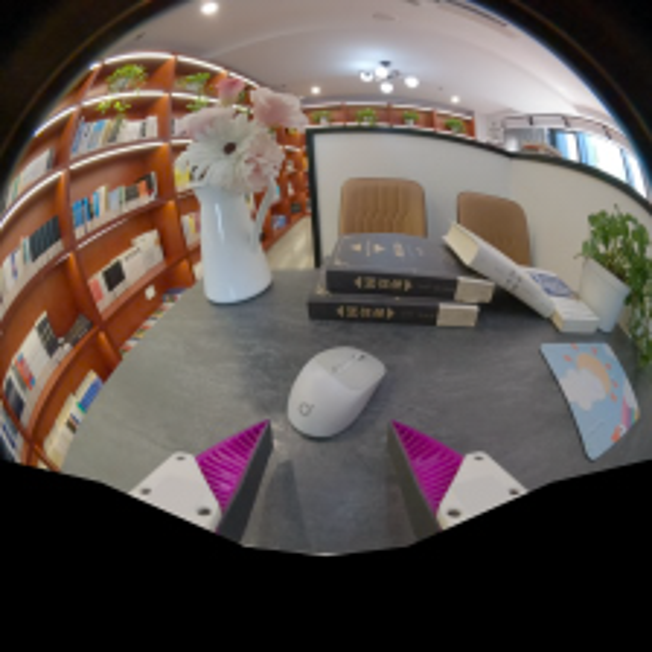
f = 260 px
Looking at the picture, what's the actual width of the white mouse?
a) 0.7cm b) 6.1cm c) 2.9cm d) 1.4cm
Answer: b
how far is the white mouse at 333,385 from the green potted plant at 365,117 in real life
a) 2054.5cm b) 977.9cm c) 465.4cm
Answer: c
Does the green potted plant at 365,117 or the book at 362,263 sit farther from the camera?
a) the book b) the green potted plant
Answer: b
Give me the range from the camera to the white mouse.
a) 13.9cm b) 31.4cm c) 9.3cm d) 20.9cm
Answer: d
